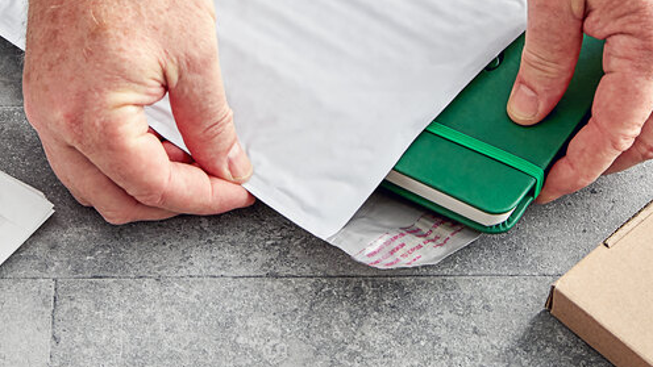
Input: Could you estimate how far the cardboard box is from the camera? Tell me briefly.
Output: The depth is 682 millimeters.
Input: Could you estimate how far the point at (267, 265) is from the camera? Tell me briefly.
Output: The depth is 727 millimeters.
Input: Could you estimate how far the point at (462, 51) is from the camera? Tell me briefly.
Output: The depth is 761 millimeters.
Input: Could you estimate how far the green notebook is from the camera? Tell me briefly.
Output: The depth is 721 millimeters.
